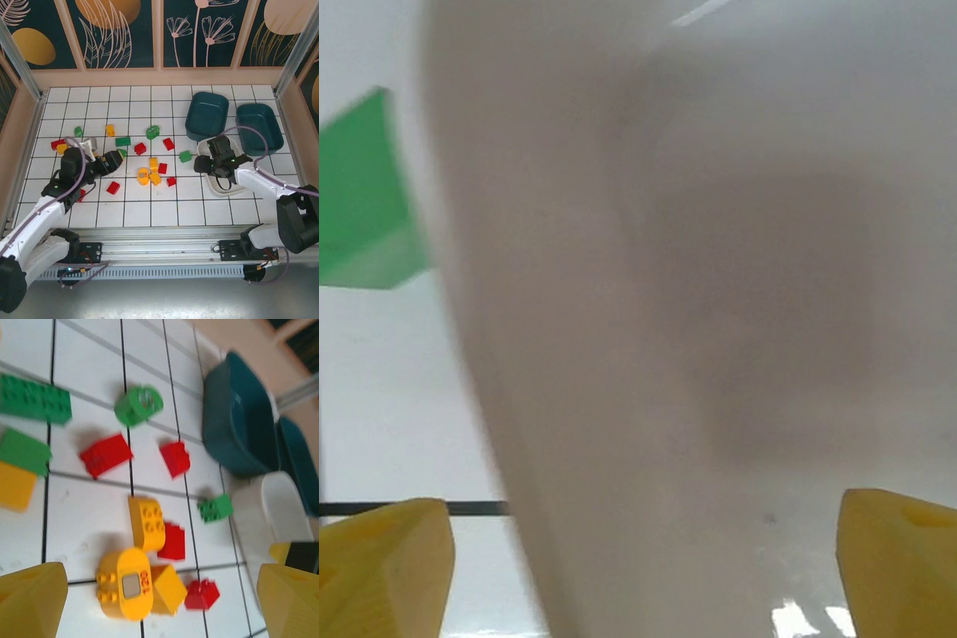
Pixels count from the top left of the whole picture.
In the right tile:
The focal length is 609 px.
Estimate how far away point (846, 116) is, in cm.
14.0
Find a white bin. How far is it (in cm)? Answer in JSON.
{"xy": [753, 236], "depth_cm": 14.5}
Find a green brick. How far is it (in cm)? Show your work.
Position in the image: (345, 213)
Edge pixels: (324, 127), (362, 289)
Span in the image = sqrt((362 - 324)**2 + (289 - 127)**2) = 166 px
Real span ~ 4.0 cm
Depth = focal length * real span / span in the image = 609 * 4.0 / 166 = 14.7 cm
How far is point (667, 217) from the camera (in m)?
0.151
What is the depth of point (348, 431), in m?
0.173
